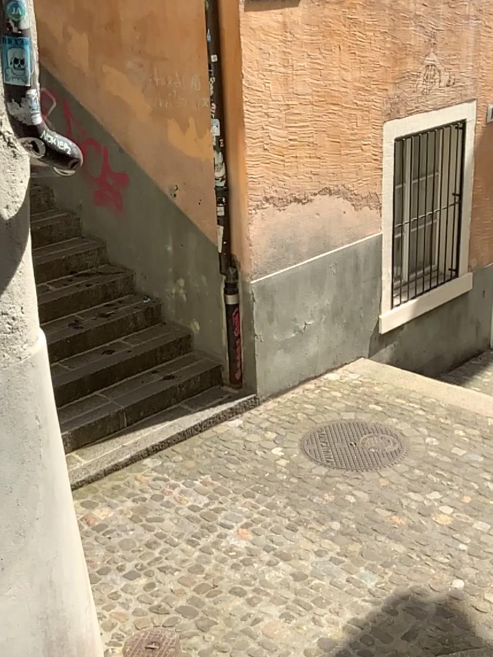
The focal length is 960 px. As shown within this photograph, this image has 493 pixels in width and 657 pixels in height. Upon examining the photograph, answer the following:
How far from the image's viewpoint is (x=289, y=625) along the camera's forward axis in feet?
15.6

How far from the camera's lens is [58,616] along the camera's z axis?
2914 mm

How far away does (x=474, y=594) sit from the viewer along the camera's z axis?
4.84m

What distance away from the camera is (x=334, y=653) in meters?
4.36

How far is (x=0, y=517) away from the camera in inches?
103

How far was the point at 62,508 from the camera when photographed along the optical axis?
9.60ft

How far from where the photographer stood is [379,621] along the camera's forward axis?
4.70m
